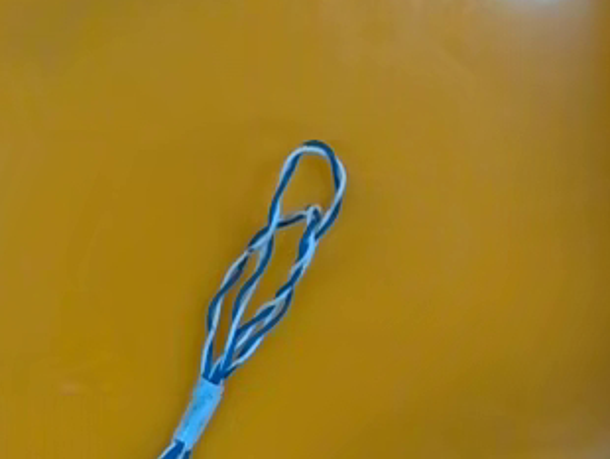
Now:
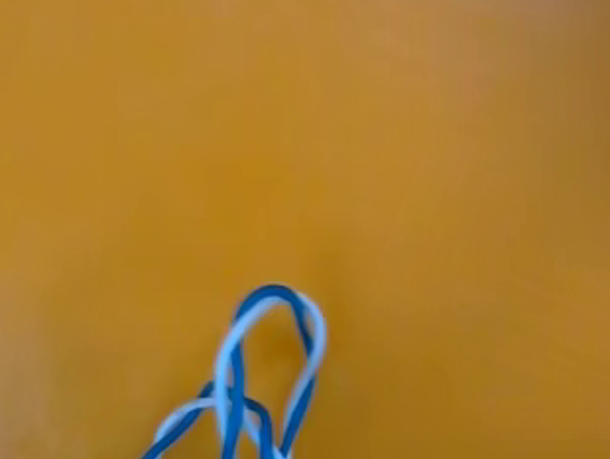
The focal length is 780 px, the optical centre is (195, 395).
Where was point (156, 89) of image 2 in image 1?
[358, 56]
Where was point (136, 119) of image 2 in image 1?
[343, 66]
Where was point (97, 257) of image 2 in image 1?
[293, 124]
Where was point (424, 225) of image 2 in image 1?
[448, 177]
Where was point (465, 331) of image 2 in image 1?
[444, 236]
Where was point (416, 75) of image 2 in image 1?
[475, 106]
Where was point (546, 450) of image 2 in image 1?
[454, 309]
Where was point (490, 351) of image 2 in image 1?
[451, 251]
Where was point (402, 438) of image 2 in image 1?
[393, 276]
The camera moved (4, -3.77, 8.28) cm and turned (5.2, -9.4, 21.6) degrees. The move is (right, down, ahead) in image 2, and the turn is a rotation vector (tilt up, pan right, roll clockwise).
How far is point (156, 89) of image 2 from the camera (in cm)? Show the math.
Same point in image 1: (358, 56)
Lens distortion: small
With the camera's turn undone = (358, 56) rotated by (-5.2, 9.4, -21.6) degrees = (359, 67)
Shift in x = 359 - 156 = 203 px
Pixels from centre = 359 - 195 = 164 px
Depth = (focal length * move right - pixels from centre * move ahead) / shift = (780 * 4 - 164 * 8.28) / 203 = (3120 - 1357.92) / 203 = 1762.08 / 203 = 8.7 cm
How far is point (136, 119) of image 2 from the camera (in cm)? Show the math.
Same point in image 1: (343, 66)
Lens distortion: small
With the camera's turn undone = (343, 66) rotated by (-5.2, 9.4, -21.6) degrees = (349, 82)
Shift in x = 349 - 136 = 213 px
Pixels from centre = 349 - 195 = 154 px
Depth = (focal length * move right - pixels from centre * move ahead) / shift = (780 * 4 - 154 * 8.28) / 213 = (3120 - 1275.12) / 213 = 1844.88 / 213 = 8.7 cm
